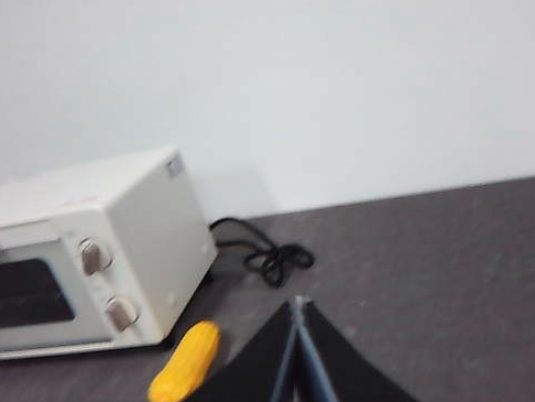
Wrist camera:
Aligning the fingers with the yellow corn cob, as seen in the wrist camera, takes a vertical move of 25 cm down.
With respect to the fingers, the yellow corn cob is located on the left.
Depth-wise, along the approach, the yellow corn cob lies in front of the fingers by 29 cm.
